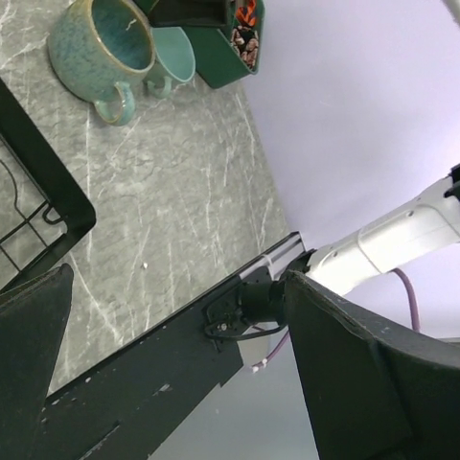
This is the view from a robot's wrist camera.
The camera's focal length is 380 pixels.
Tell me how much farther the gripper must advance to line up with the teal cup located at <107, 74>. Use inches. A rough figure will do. 12in.
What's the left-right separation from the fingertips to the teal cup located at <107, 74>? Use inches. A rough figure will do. Left 3in.
